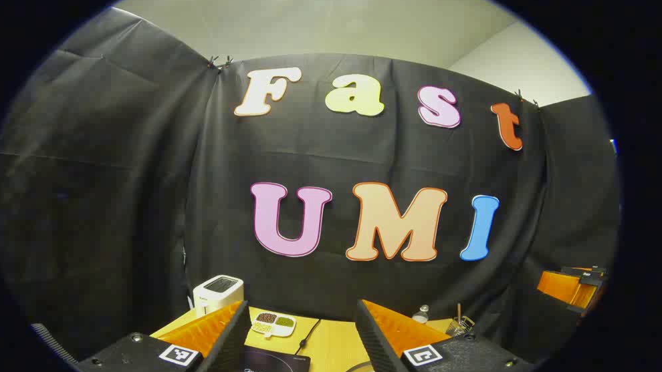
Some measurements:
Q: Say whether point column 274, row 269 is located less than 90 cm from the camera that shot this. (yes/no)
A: Yes
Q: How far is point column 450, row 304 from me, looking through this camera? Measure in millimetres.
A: 644 mm
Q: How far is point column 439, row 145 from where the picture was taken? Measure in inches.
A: 27.1 in
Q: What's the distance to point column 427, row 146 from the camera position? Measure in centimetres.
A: 69.3 cm
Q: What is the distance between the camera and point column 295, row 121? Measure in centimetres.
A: 75.5 cm
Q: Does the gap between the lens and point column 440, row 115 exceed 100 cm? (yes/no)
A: No
